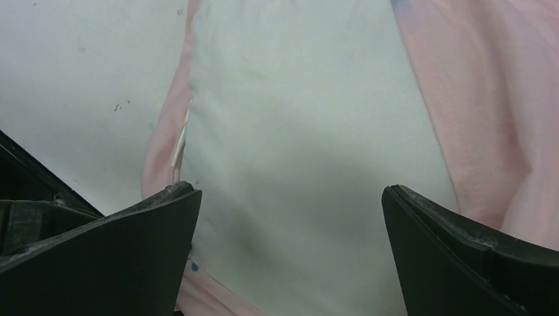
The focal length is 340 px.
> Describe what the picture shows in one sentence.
Two dark gripper fingers reach over a pale grey-green piece of fabric with pink fabric on either side, lying on a light surface.
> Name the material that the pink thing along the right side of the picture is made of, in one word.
Fabric
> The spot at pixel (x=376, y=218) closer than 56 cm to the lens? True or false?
True.
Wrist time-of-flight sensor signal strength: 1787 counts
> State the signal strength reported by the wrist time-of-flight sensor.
1787 counts
